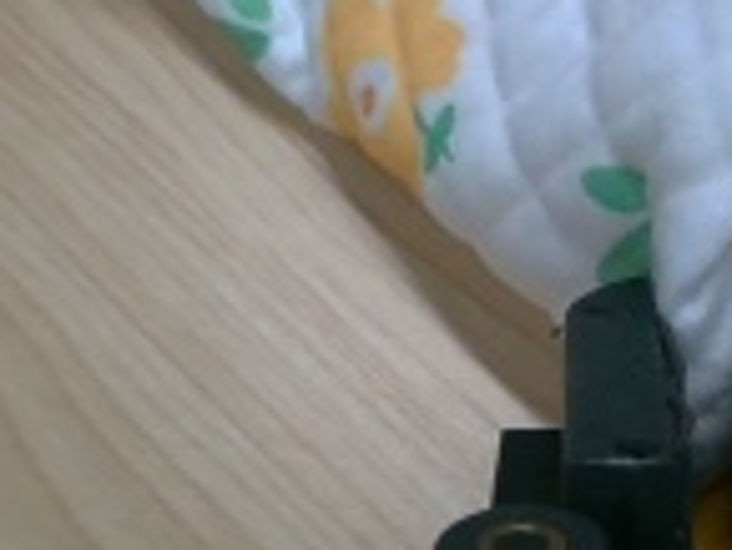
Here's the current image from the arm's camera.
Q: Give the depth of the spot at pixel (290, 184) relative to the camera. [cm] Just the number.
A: 15.2
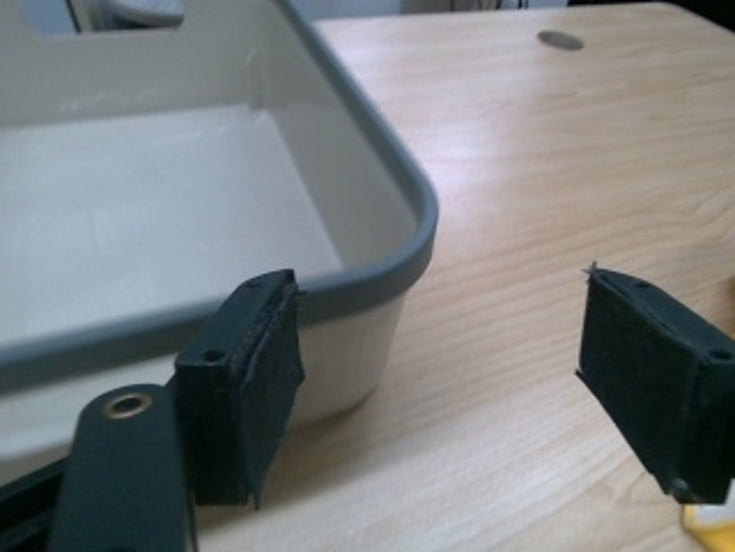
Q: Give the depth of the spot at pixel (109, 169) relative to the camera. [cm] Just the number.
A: 30.3
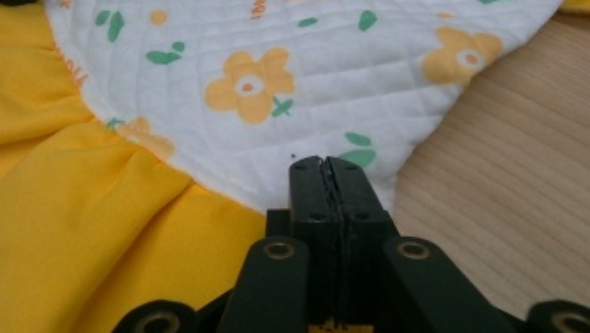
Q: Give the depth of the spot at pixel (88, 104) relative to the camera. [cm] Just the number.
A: 12.5
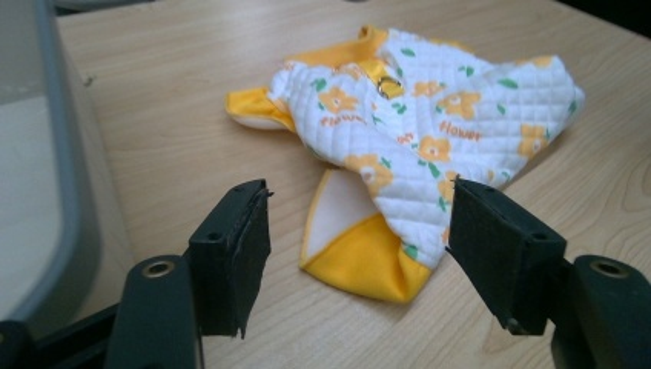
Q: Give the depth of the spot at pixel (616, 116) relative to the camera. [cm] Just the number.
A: 29.5
